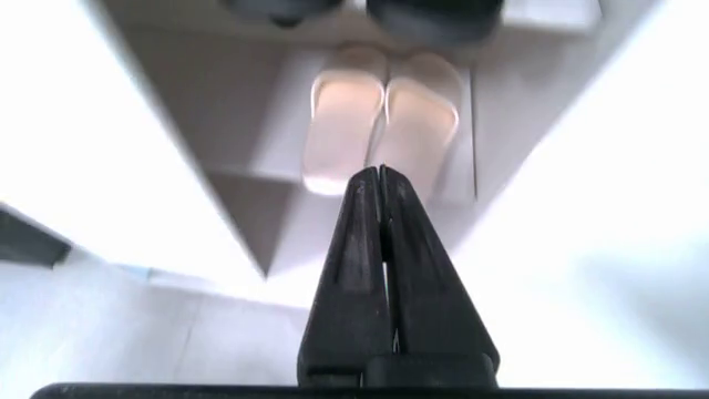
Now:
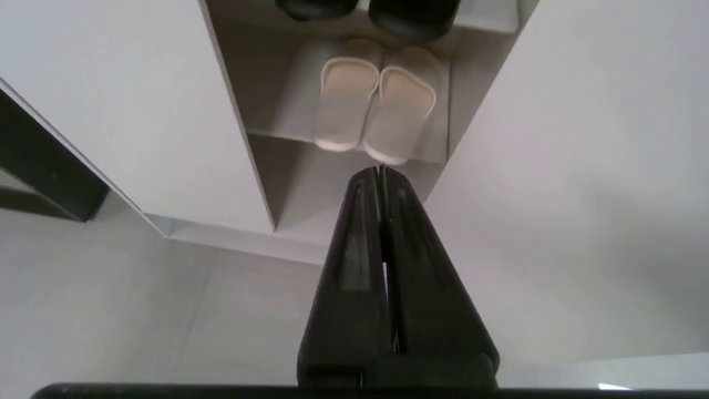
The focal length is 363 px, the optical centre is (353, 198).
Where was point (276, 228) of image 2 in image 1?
[266, 275]
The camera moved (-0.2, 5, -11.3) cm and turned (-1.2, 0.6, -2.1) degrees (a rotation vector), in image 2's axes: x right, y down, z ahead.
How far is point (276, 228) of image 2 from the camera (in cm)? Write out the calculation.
Same point in image 1: (266, 275)
Lens distortion: small
Without the rotation = (266, 275) rotated by (1.2, -0.6, 2.1) degrees = (260, 264)
Disparity in y = 264 - 228 = 36 px
Pixels from centre = 264 - 198 = 66 px
Depth = (focal length * move down - pixels from centre * move ahead) / disparity = (363 * 5 - 66 * (-11.3)) / 36 = (1815 - (-745.8)) / 36 = 2560.8 / 36 = 71.1 cm
